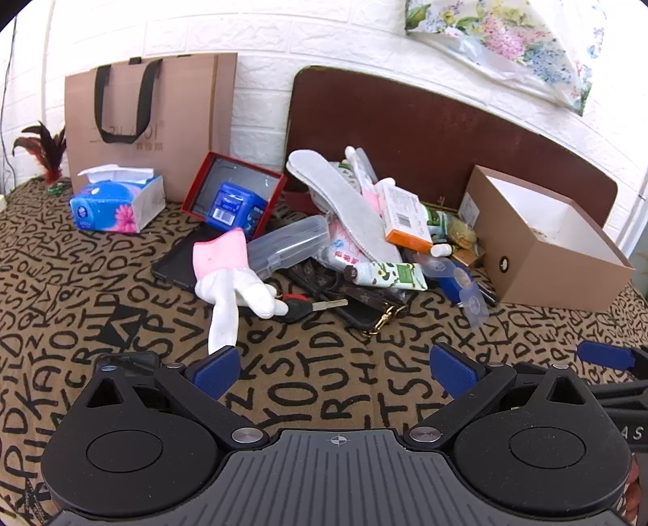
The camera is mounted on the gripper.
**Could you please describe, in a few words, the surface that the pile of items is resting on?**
A brown cloth with black lettering

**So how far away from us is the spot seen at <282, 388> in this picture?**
25.0 cm

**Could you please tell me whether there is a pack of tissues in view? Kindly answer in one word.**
Yes

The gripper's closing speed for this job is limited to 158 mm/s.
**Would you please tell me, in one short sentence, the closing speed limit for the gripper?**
The gripper's closing speed limit is 158 mm/s.

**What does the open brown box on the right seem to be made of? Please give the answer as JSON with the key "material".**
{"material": "cardboard"}

